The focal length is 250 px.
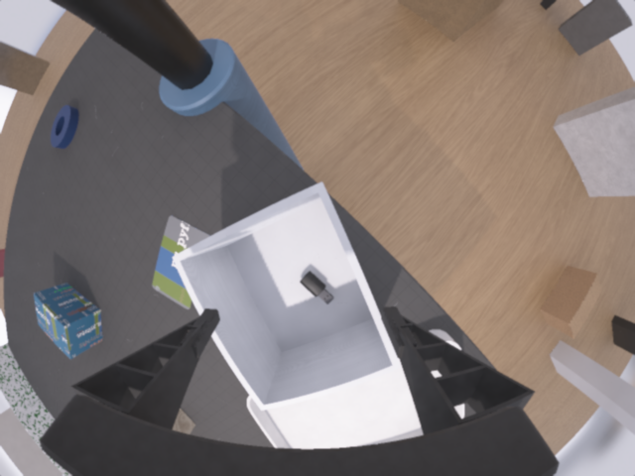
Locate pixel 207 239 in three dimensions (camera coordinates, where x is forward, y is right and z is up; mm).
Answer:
(136, -65, -1)

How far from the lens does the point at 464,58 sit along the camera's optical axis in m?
0.913

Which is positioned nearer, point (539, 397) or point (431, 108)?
point (431, 108)

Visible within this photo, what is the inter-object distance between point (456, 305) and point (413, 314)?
104.7 centimetres

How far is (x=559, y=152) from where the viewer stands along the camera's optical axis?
92.4cm

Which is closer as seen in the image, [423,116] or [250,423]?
[250,423]

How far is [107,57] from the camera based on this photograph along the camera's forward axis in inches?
8.00

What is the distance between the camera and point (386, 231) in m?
1.026

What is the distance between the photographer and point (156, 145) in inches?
8.39

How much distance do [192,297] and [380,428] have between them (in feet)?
0.872

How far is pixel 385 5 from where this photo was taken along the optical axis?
90.1 cm

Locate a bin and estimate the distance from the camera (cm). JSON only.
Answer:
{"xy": [280, 310], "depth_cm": 22.0}

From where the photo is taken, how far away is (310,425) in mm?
233

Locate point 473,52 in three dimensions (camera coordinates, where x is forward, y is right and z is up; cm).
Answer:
(90.3, 87.7, 104.4)

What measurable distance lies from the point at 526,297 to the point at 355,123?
1327 mm

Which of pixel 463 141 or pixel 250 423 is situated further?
pixel 463 141

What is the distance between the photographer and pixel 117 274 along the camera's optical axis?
230 mm

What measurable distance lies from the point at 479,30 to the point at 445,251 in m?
1.391

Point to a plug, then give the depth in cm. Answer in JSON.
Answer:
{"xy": [317, 287], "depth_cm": 20.5}

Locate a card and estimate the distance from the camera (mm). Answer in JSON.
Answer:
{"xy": [165, 265], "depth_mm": 224}

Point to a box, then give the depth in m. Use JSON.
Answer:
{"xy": [68, 318], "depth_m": 0.184}
